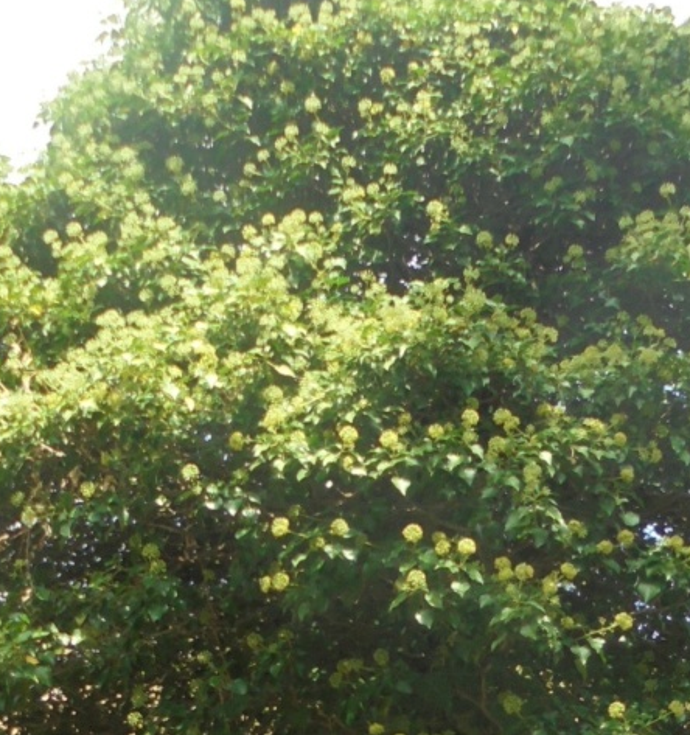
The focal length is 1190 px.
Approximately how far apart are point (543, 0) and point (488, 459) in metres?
3.53

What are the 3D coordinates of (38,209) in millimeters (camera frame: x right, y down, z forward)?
(-1901, -984, 7520)

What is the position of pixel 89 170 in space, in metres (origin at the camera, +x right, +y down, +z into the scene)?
(-1.56, -1.21, 7.41)

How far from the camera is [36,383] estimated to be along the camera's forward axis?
6478mm

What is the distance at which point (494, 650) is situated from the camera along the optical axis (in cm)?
564

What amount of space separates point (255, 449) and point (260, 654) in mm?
1126

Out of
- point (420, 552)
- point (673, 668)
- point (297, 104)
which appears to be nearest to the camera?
point (420, 552)

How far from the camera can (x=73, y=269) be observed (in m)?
6.59

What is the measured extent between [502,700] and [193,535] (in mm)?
1962

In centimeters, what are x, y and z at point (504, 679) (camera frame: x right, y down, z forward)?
(79, 154, 584)

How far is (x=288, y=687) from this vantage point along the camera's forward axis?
20.2 feet

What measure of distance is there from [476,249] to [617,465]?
1.66 m

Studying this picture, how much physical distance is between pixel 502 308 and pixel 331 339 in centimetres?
99

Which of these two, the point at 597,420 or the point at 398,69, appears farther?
the point at 398,69

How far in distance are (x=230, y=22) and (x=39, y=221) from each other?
6.27 feet

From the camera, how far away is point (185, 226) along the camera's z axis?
7.37 m

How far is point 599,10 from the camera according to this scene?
748 centimetres

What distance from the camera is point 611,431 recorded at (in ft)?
19.3

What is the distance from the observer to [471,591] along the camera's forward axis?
515 cm

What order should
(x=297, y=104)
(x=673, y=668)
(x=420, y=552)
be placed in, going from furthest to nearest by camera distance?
(x=297, y=104) → (x=673, y=668) → (x=420, y=552)

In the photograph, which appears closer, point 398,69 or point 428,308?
point 428,308

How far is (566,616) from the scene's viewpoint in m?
5.35

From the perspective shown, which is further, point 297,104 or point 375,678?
point 297,104
